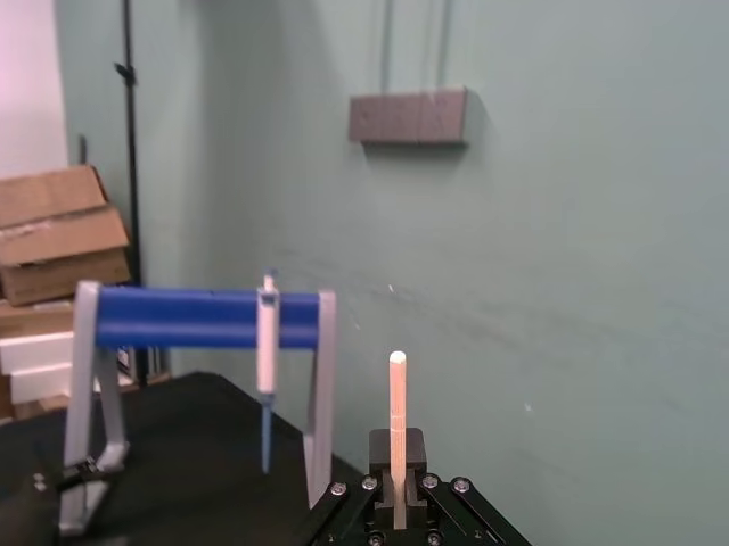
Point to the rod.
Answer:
(395,420)

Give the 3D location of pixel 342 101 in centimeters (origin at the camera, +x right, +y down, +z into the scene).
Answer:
(-5.7, -38.4, 96.0)

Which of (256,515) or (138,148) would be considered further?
(138,148)

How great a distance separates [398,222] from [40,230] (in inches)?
53.23

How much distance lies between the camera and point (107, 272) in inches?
68.31

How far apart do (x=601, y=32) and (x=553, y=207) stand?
24.8 cm

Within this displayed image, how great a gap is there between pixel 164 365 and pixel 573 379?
5.241 feet

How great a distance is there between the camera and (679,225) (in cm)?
58.6

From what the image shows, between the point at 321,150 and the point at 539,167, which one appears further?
the point at 321,150

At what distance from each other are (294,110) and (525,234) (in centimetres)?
64.2

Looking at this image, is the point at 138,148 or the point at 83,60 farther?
the point at 83,60

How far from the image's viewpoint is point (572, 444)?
0.715m

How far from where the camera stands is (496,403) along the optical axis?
0.800m

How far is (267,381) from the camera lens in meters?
0.525

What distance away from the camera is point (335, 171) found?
1.000 meters

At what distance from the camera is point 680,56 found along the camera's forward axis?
565 mm

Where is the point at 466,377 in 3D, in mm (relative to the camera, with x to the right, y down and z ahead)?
(181, 181, 835)

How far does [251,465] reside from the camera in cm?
65.0
